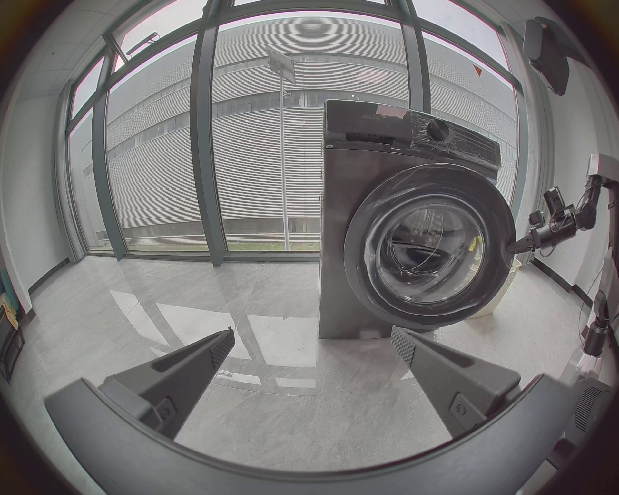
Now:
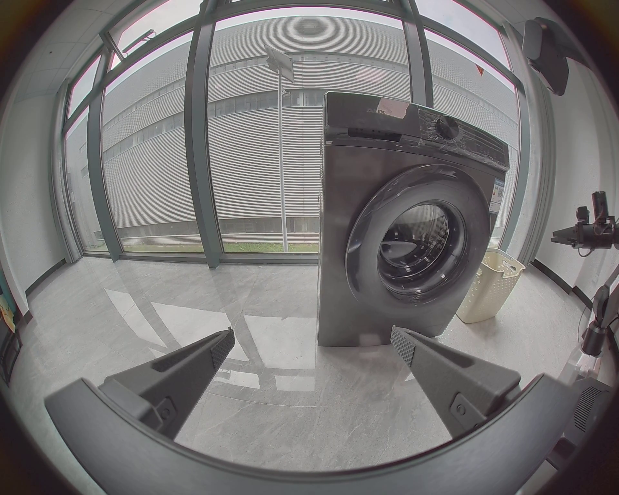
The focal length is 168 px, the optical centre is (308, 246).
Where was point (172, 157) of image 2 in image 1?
[176, 157]
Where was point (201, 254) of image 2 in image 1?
[206, 252]
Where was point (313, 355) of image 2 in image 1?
[314, 350]
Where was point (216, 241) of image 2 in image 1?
[220, 240]
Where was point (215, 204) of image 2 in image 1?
[219, 203]
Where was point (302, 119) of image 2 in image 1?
[303, 119]
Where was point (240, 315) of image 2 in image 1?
[244, 310]
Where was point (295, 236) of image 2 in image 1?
[297, 235]
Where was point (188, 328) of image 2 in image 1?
[193, 323]
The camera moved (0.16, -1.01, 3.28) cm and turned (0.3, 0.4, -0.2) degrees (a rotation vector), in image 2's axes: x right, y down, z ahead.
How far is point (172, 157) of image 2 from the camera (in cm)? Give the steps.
In image 1: (176, 157)
Lens distortion: too large to triangulate
Estimated depth ≈ 95.2 cm
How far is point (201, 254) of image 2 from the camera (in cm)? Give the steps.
In image 1: (206, 252)
Lens distortion: too large to triangulate
Estimated depth ≈ 129.0 cm
